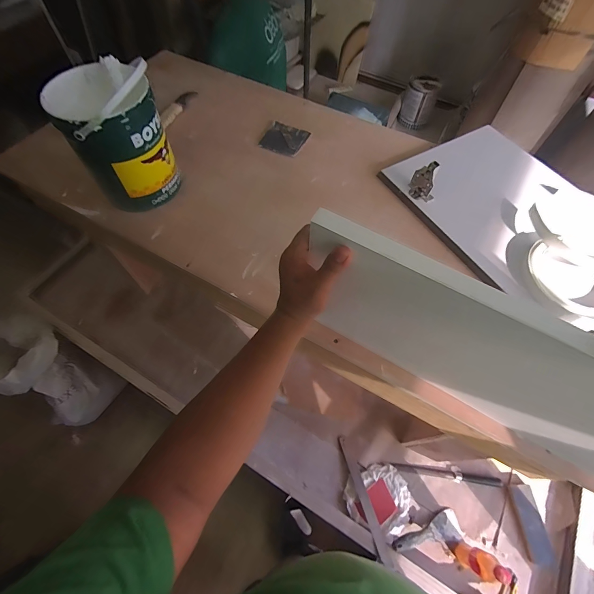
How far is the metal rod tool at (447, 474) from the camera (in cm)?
91.6
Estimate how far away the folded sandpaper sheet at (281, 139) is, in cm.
78.6
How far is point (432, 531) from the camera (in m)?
0.823
